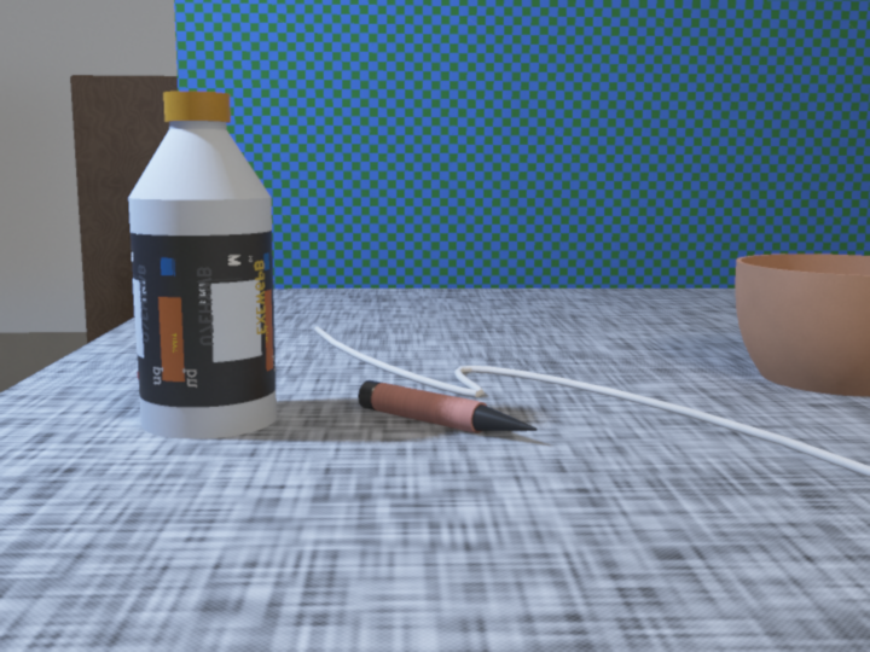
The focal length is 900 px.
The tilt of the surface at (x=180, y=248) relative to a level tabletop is 90°.
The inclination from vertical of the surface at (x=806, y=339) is 13°.
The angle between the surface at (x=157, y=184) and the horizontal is 58°.
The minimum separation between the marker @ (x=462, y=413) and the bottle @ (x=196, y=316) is 41 millimeters.
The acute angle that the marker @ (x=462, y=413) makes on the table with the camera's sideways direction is 38°.
